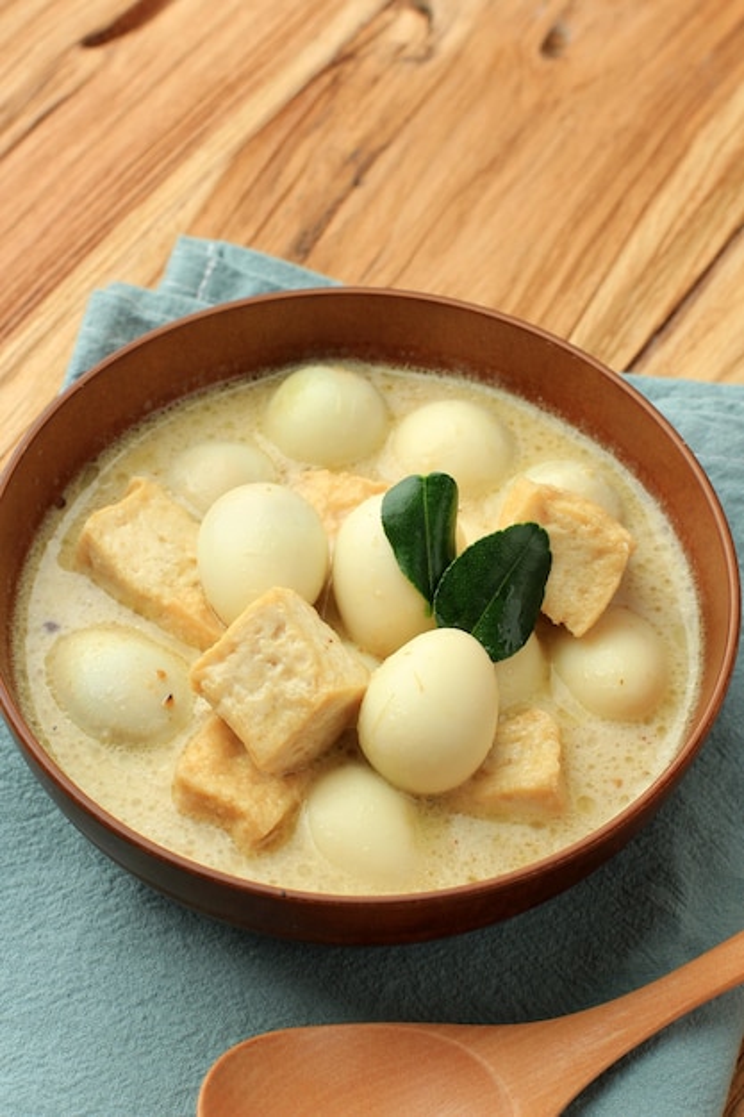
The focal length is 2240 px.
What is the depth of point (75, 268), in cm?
62.7
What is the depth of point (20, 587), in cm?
52.1
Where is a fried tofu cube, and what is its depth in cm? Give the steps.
Location: (282, 682)
Opposite edges: (252, 604), (311, 762)
Apparent size = sqrt((311 - 252)^2 + (762 - 604)^2) = 169 px
Actual size ≈ 3.6 cm
Depth = focal length * actual size / apparent size = 2240 * 3.6 / 169 = 47.7 cm
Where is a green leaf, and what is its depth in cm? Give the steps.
Location: (496, 587)
Opposite edges: (470, 632), (536, 523)
Apparent size = sqrt((536 - 470)^2 + (632 - 523)^2) = 127 px
Actual size ≈ 2.8 cm
Depth = focal length * actual size / apparent size = 2240 * 2.8 / 127 = 49.4 cm
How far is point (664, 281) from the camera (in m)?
0.64
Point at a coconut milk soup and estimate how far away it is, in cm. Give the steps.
Location: (423, 819)
Opposite edges: (16, 627), (696, 680)
Apparent size = sqrt((696 - 16)^2 + (680 - 627)^2) = 682 px
Actual size ≈ 15.3 cm
Depth = focal length * actual size / apparent size = 2240 * 15.3 / 682 = 50.3 cm
